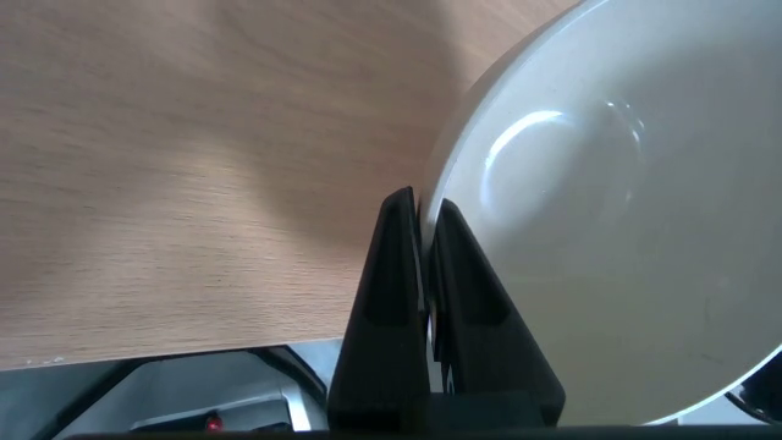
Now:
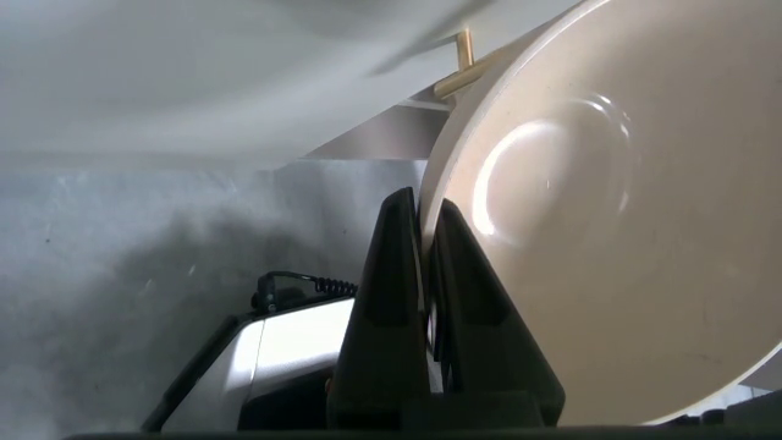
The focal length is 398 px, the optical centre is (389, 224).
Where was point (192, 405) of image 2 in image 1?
out of view
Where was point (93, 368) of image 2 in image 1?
out of view
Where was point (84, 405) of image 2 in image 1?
out of view
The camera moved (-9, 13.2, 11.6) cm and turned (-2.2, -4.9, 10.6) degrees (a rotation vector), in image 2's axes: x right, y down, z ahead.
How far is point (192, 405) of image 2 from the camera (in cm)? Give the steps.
Same point in image 1: out of view, so can't triangulate
Depth ≈ 45.2 cm
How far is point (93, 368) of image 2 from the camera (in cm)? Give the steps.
Same point in image 1: out of view, so can't triangulate
Depth ≈ 57.3 cm
